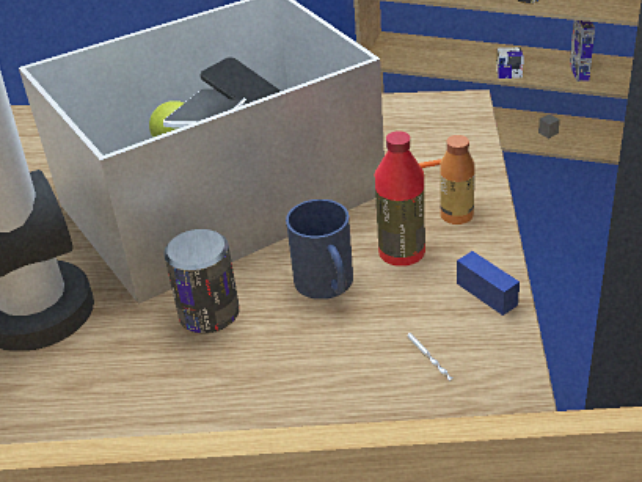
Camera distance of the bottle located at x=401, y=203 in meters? 1.22
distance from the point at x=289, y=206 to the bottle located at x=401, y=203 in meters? 0.18
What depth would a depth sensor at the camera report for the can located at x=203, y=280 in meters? 1.16
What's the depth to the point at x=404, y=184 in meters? 1.21
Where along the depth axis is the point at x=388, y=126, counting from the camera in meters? 1.55
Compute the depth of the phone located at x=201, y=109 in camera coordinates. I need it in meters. 1.29
